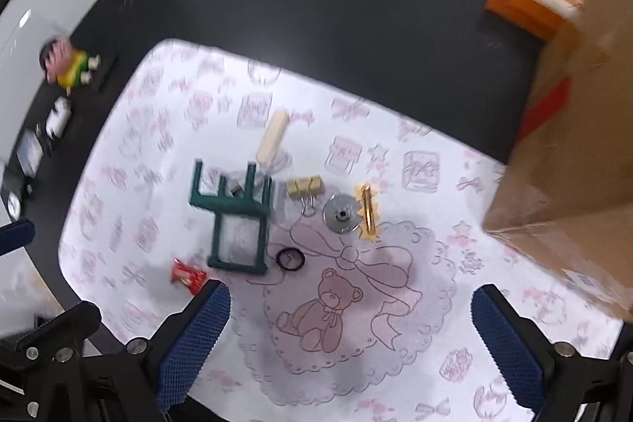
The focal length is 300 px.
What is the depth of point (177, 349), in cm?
6.8
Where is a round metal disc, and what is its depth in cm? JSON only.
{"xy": [339, 213], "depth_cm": 28.6}
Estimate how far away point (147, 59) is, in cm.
33.0
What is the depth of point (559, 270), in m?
0.231
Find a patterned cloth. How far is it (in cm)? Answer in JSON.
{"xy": [355, 361], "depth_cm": 26.4}
